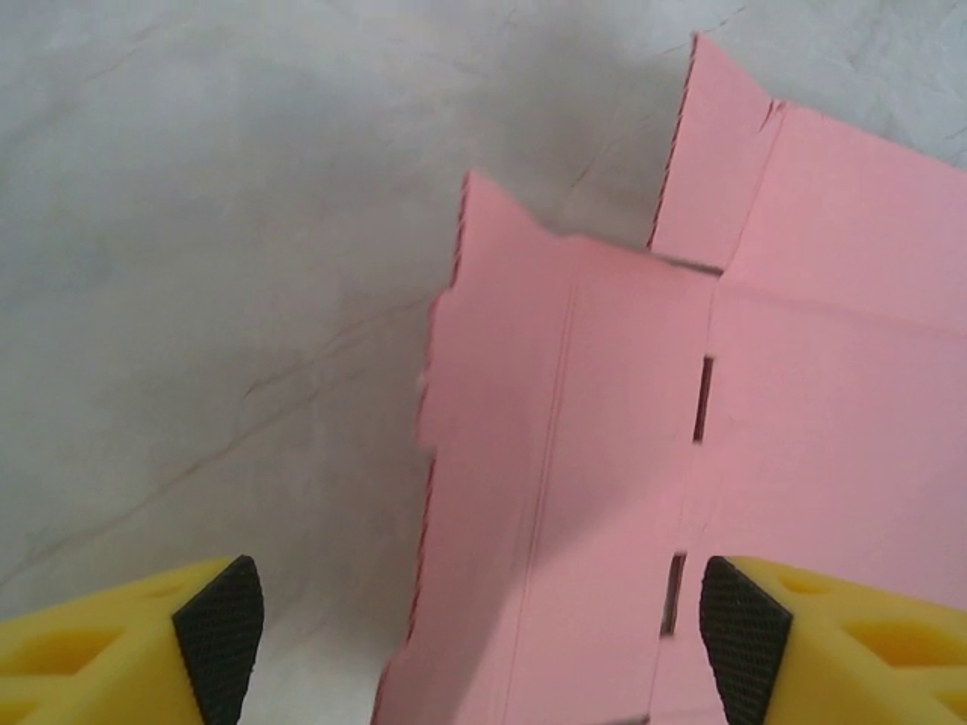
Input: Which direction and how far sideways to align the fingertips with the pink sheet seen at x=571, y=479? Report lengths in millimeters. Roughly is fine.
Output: 20 millimeters right
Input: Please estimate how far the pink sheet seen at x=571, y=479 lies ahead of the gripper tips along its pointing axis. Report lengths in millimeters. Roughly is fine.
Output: approx. 35 millimeters
